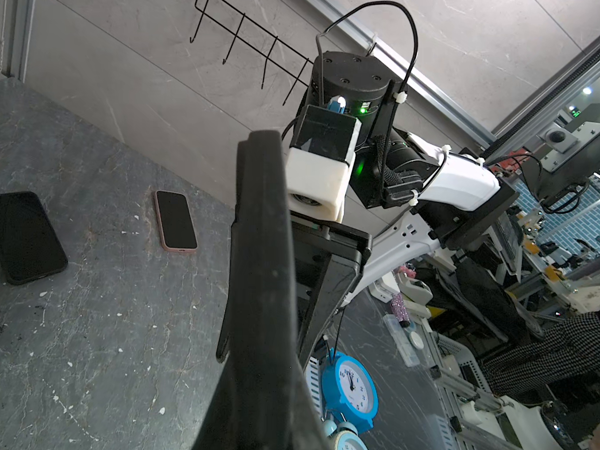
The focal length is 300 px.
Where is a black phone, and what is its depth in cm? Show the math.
Pixel: (178, 239)
Endpoints: (158, 224), (191, 218)
Apparent size = sqrt((191 - 158)**2 + (224 - 218)**2) = 34 px
True size ~ 7.4 cm
Depth = focal length * true size / apparent size = 300 * 7.4 / 34 = 65.3 cm
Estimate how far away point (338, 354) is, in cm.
62.6
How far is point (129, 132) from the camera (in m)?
0.78
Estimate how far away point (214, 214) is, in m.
0.73
